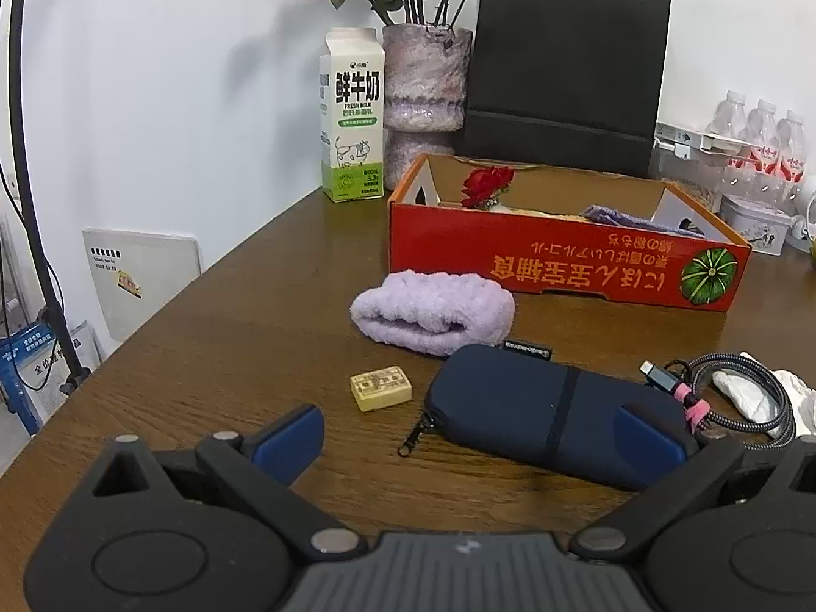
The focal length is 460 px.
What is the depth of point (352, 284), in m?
0.382
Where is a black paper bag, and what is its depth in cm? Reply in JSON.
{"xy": [568, 61], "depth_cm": 52.4}
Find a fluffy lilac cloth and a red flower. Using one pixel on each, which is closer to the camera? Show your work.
Fluffy lilac cloth: at (436, 314), depth ≈ 27.6 cm
Red flower: at (483, 182), depth ≈ 42.0 cm
Compare the depths: 27.6 < 42.0
Closer to the camera: fluffy lilac cloth
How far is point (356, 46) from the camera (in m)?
0.507
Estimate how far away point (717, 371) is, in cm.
28.4
